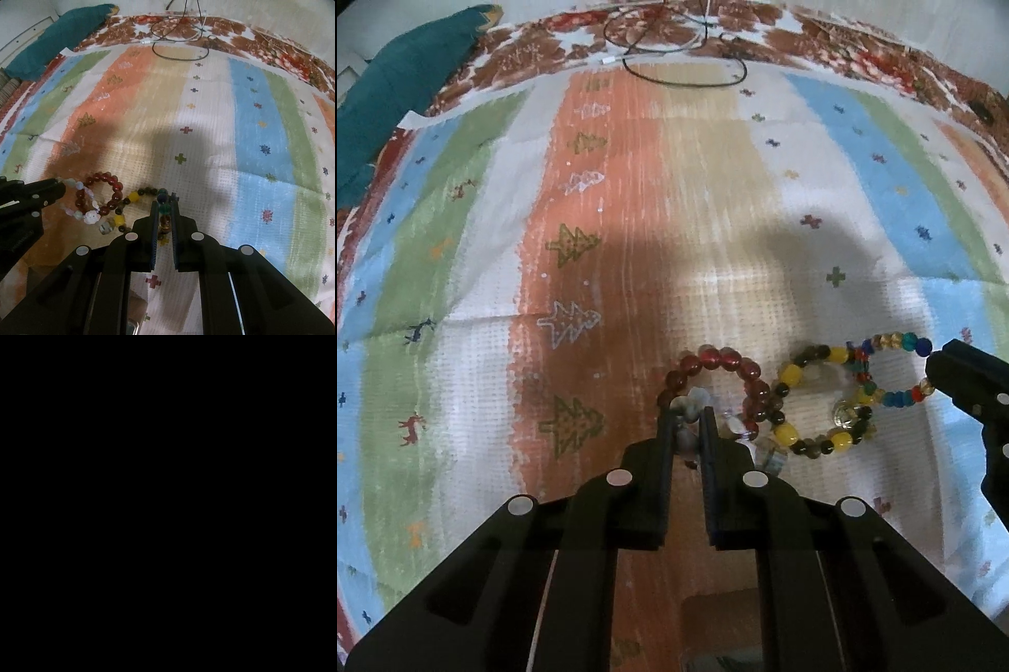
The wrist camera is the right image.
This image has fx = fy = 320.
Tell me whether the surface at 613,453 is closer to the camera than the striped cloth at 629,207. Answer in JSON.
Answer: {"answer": true}
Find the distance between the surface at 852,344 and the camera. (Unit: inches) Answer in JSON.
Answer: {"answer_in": 7.8}
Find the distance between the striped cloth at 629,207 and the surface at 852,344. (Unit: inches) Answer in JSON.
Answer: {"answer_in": 7.8}
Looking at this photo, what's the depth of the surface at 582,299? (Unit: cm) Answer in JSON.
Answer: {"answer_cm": 20.9}
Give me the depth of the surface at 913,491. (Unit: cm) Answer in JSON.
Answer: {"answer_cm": 15.8}
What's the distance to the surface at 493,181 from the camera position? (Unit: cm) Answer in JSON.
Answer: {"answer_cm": 25.7}
